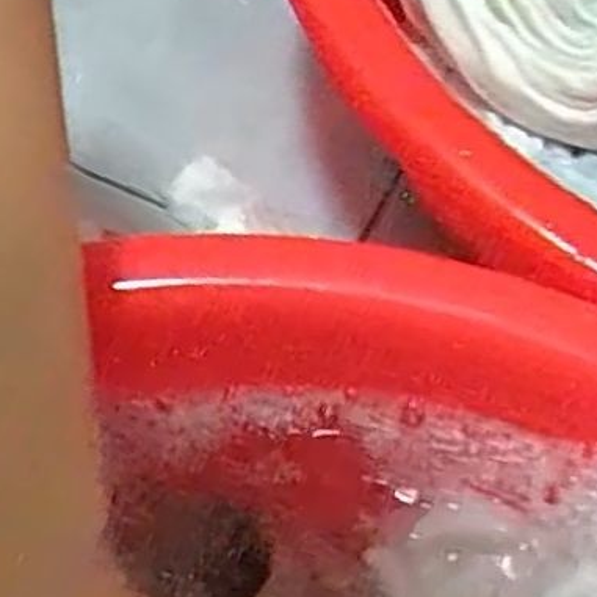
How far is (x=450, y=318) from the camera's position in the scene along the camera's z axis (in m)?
0.309

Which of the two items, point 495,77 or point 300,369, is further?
point 495,77

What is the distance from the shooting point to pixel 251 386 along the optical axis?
12.89 inches

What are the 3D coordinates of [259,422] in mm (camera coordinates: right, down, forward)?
(-12, 39, 328)

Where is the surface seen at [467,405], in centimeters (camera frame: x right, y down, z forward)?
(5.2, 3.3, 31.7)

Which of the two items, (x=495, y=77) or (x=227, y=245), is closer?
(x=227, y=245)

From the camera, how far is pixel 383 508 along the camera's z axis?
31.9 cm

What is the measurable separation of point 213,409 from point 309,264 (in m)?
0.057

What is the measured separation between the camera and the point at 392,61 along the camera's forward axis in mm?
355

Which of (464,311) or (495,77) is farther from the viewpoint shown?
(495,77)

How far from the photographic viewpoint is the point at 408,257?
12.15 inches

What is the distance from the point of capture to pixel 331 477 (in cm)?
32.3

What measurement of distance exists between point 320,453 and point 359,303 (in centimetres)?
5.0

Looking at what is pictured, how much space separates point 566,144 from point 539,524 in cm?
19.6

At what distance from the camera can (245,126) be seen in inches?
21.03

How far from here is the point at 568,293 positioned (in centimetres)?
30.8

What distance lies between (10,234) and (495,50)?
25.4cm

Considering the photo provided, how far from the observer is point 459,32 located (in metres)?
0.451

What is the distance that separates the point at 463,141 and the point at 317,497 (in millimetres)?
124

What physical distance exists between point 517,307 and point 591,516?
0.063 metres

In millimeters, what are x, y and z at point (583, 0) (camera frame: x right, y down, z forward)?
(117, -122, 406)
